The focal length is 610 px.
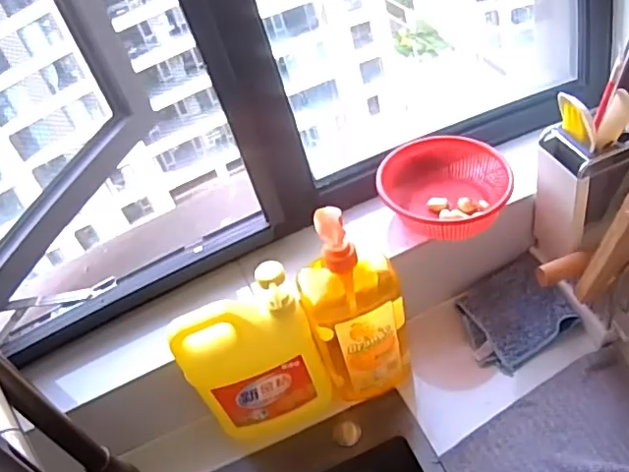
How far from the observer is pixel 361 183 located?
2.602ft

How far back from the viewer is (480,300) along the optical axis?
2.617 ft

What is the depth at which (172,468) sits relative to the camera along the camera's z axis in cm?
70.6

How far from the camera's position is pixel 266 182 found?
28.56 inches

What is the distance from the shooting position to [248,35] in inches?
23.75

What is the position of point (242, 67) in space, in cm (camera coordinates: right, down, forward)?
(-7.2, -17.9, 61.7)

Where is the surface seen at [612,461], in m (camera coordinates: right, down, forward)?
(0.359, 0.245, 0.617)

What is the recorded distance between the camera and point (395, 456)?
0.78 metres

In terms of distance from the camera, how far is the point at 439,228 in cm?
72.7

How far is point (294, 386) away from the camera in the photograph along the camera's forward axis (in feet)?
2.23

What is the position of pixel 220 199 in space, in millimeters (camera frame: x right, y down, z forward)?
(-156, -63, 1006)

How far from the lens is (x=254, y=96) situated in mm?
644
